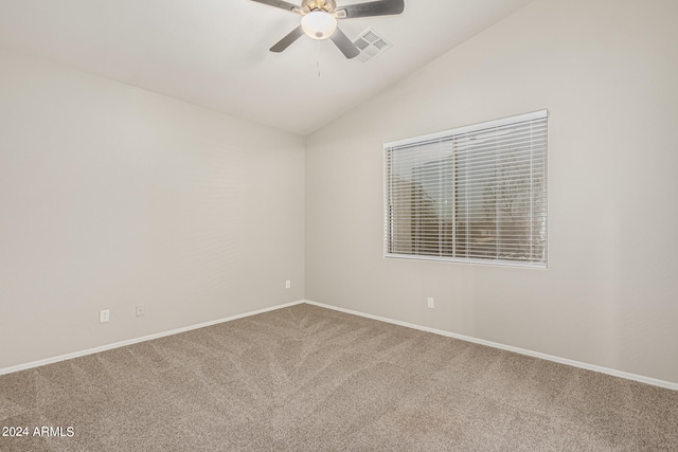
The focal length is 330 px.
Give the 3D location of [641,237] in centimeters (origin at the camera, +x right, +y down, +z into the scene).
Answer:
(231, 9, 250)

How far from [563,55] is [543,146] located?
775 mm

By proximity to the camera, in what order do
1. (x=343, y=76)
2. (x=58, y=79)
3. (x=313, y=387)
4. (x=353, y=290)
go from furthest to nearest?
(x=353, y=290)
(x=343, y=76)
(x=58, y=79)
(x=313, y=387)

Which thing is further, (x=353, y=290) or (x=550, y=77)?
(x=353, y=290)

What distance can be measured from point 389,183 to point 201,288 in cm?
260

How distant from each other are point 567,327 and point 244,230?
3641mm

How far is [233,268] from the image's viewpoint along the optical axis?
4.20m

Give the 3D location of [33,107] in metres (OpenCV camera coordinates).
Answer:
(-2.58, -1.00, 2.76)

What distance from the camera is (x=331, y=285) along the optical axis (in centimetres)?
474

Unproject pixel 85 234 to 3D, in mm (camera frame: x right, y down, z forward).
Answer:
(-2334, 78, 3016)

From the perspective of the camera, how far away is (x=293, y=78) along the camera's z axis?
11.7ft

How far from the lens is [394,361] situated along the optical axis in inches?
114

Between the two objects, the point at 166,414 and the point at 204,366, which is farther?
the point at 204,366

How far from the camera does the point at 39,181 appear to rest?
279 centimetres

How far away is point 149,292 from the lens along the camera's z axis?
3453 millimetres

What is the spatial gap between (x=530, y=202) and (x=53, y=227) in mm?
4267

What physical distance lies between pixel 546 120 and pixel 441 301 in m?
2.04

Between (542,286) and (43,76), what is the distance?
4.73 metres

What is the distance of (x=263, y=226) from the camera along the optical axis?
4.55m

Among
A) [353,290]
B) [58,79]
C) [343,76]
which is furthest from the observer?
[353,290]

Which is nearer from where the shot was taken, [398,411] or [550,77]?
[398,411]

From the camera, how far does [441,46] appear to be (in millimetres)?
3418

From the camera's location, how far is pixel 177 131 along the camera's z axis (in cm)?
366
